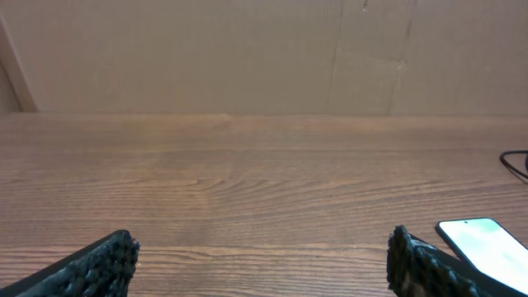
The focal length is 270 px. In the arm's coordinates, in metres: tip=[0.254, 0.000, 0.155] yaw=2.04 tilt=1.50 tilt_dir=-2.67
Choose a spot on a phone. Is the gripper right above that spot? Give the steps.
Phone: at (484, 246)
Going straight down, the gripper lands: below the picture
Gap right in the picture: about 0.250 m
Gap up in the picture: about 0.137 m
Picture right, in the arm's axes = (cos(yaw), sin(yaw)) = (cos(2.04), sin(2.04)) = (-0.452, 0.892)
Picture up, in the arm's axes = (-sin(yaw), cos(yaw)) = (-0.892, -0.452)
Move = gap right * picture right + gap up * picture up = 0.250 * (-0.452, 0.892) + 0.137 * (-0.892, -0.452) = (-0.235, 0.161) m
Goal = tip + move = (0.254, 0.000) + (-0.235, 0.161) = (0.019, 0.161) m
Length of the move = sqrt((-0.235)^2 + 0.161^2) = 0.285 m
Lined up (within 0.02 m)? 0.285 >= 0.02, so no
